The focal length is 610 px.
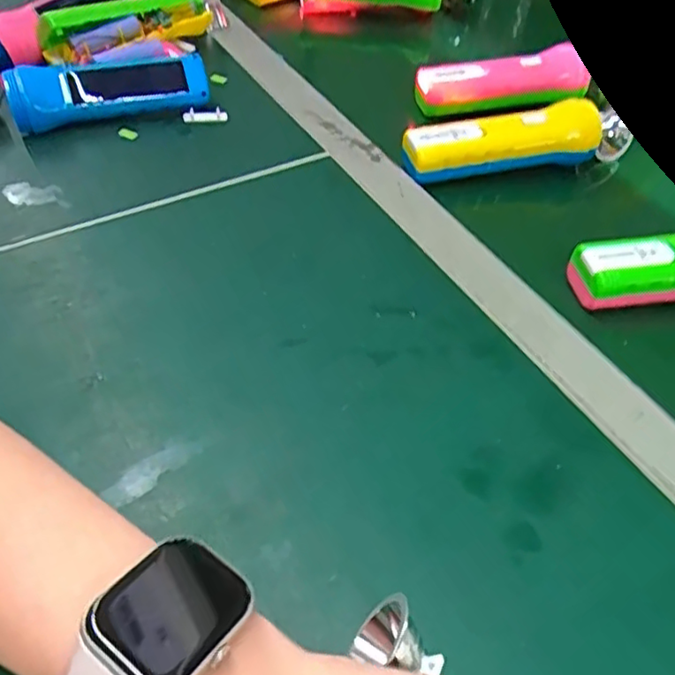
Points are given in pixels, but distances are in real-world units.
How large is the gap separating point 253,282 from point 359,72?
1.362ft

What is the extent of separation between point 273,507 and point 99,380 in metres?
0.126

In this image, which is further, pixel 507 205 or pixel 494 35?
pixel 494 35

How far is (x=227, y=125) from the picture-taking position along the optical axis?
1.684 ft

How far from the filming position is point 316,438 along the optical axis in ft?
1.076

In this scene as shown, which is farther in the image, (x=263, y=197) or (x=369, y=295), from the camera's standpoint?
(x=263, y=197)

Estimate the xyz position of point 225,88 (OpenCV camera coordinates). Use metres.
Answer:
(-0.095, -0.212, 0.522)

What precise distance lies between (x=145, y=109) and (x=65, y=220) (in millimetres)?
114

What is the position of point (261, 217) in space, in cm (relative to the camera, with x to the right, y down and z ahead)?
(-5.2, -8.2, 42.2)

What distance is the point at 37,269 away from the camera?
15.77 inches

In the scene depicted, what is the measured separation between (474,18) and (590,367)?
68.6cm

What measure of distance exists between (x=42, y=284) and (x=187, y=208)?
112mm

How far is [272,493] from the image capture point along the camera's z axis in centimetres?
30.9

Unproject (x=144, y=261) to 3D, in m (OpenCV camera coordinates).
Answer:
(-0.127, -0.050, 0.403)

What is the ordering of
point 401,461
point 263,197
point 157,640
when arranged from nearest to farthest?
point 157,640
point 401,461
point 263,197

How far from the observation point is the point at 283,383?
350mm

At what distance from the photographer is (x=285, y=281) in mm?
397

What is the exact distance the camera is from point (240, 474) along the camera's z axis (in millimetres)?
314

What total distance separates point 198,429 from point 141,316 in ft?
0.298

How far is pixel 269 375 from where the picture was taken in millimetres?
352

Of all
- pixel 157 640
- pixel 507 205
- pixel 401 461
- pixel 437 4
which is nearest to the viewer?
pixel 157 640

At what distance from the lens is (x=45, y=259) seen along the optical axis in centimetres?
40.6

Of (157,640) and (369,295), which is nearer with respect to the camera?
(157,640)
